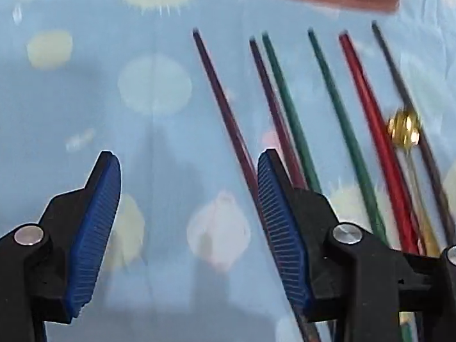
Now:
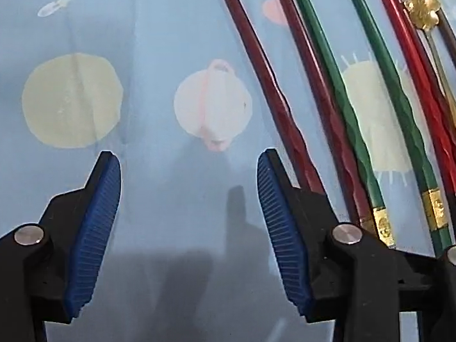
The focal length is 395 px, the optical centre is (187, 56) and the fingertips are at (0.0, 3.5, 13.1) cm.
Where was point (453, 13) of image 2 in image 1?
[434, 127]
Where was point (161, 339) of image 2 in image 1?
out of view
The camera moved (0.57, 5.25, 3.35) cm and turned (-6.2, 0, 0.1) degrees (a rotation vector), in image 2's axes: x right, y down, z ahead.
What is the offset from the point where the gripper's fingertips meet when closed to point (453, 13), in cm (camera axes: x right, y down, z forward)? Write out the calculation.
In image 1: (434, 127)
Lens distortion: too large to triangulate
Depth by eye: about 21.6 cm
Right of the camera: about 17.5 cm
Down from the camera: about -2.8 cm
From the fingertips = (right, down, depth) - fingertips = (17.5, -2.8, 21.6) - (0.0, 3.5, 13.1) = (17.5, -6.3, 8.5) cm
Would closing now pinch that exact spot? no
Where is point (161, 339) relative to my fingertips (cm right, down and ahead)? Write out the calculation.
In image 1: out of view, so can't triangulate
Depth by eye: about 11.7 cm
Right of the camera: about -1.0 cm
Down from the camera: about 10.4 cm
From the fingertips = (right, down, depth) - fingertips = (-1.0, 10.4, 11.7) - (0.0, 3.5, 13.1) = (-1.0, 6.9, -1.4) cm
Would closing now pinch that exact spot? no
